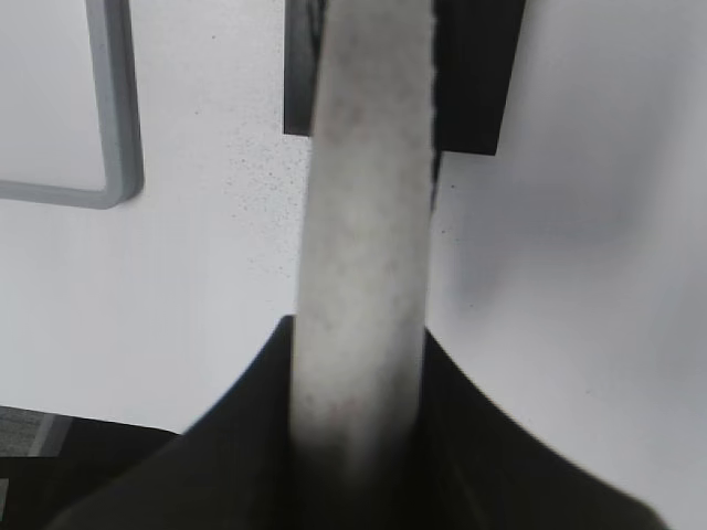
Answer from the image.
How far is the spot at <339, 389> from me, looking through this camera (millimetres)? 86
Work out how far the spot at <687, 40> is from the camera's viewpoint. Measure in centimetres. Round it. 17
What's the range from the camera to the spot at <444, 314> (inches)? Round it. 9
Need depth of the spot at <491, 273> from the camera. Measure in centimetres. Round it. 22
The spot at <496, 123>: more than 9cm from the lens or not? yes
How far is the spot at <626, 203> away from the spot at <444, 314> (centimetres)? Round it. 8
